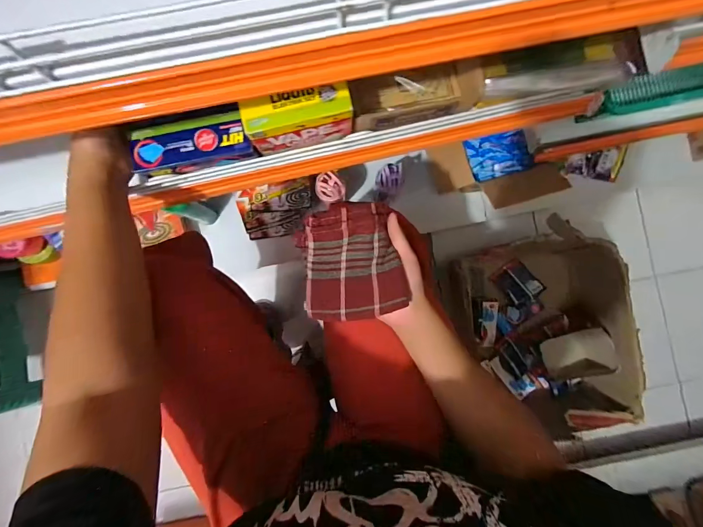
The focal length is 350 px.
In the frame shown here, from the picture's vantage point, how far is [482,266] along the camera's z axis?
3.047ft

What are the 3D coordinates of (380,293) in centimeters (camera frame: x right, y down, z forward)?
(3.4, 3.5, 40.0)

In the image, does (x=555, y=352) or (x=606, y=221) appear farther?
(x=606, y=221)

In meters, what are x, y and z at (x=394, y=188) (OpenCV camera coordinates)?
(0.089, -0.155, 0.717)

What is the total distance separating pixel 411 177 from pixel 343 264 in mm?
550

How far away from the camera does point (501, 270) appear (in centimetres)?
91.9

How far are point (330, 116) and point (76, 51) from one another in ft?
0.661

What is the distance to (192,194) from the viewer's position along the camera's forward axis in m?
0.463

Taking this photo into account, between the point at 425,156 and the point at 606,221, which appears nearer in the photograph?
the point at 425,156

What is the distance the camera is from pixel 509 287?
0.924m

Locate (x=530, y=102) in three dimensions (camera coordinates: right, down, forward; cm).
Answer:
(22.0, -19.8, 42.7)

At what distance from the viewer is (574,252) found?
0.827 metres

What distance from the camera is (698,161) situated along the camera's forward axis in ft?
2.835

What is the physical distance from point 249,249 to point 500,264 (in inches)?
26.25

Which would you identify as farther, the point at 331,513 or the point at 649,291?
the point at 649,291

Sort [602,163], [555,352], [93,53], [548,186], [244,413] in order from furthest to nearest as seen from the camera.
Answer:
[555,352] → [602,163] → [548,186] → [244,413] → [93,53]

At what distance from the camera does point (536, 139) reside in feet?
2.002

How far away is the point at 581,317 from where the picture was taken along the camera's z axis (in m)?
0.868

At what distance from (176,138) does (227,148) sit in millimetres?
57

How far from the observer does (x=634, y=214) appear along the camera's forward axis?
99.1 cm

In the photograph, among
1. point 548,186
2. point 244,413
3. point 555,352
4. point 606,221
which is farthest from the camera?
point 606,221

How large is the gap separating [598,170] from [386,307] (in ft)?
2.545

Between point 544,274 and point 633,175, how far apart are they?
0.396 metres
